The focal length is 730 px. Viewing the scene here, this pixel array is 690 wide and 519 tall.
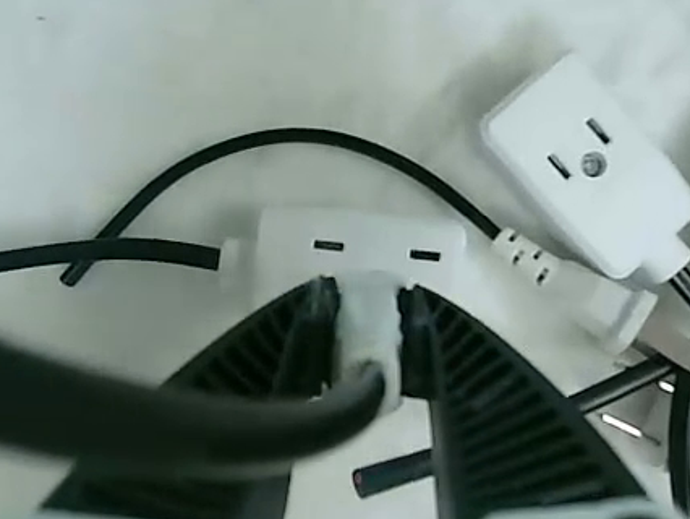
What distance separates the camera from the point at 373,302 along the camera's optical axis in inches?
5.31

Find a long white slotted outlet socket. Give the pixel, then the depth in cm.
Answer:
(357, 242), 17.9 cm

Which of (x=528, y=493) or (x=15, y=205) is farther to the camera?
(x=15, y=205)

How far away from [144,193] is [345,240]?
0.050 metres

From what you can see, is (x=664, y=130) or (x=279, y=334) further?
(x=664, y=130)

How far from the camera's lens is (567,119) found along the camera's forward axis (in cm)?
15.9

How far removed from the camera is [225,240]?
0.182m

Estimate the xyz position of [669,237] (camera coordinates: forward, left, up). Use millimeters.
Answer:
(160, -73, 5)

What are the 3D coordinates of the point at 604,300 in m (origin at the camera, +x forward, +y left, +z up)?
(0.161, -0.058, -0.009)

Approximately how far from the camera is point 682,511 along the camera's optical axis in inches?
6.42

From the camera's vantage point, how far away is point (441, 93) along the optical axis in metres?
0.181

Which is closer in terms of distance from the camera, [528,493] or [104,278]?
[528,493]

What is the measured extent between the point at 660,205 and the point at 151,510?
12.5 centimetres

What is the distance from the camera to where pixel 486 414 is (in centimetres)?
10.2

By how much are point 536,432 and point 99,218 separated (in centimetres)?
12.7

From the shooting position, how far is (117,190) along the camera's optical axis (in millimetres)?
185

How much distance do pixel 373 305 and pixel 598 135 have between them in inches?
2.67

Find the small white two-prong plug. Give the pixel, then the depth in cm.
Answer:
(373, 334), 12.7 cm

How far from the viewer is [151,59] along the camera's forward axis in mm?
186
